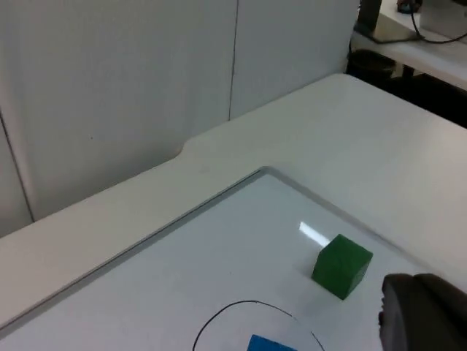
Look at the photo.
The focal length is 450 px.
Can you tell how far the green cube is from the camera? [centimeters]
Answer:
53.7 centimetres from the camera.
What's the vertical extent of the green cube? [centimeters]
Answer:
It stands 5.5 centimetres high.
